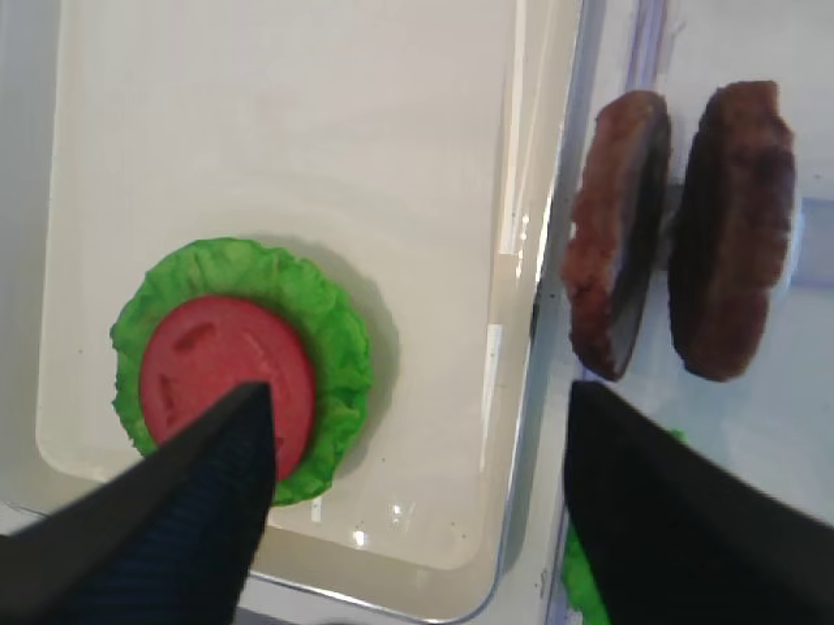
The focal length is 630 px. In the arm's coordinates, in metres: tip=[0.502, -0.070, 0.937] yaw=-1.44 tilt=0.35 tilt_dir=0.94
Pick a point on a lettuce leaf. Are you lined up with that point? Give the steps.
Lettuce leaf: at (236, 267)
Spot straight below the gripper: (507, 304)
Offset right in the picture ≈ -0.112 m
Offset up in the picture ≈ 0.014 m
Picture right, in the arm's axes = (cos(yaw), sin(yaw)) = (cos(-1.44), sin(-1.44)) = (0.130, -0.991)
Picture up, in the arm's axes = (-sin(yaw), cos(yaw)) = (0.991, 0.130)
Move = offset right × picture right + offset up × picture up = -0.112 × (0.130, -0.991) + 0.014 × (0.991, 0.130) = (-0.001, 0.113) m
New position = tip + move = (0.502, -0.070) + (-0.001, 0.113) = (0.501, 0.043) m
Length of the move = √((-0.001)² + 0.113²) = 0.113 m
Lined up (within 0.02 m)? 0.113 ≥ 0.02, so no
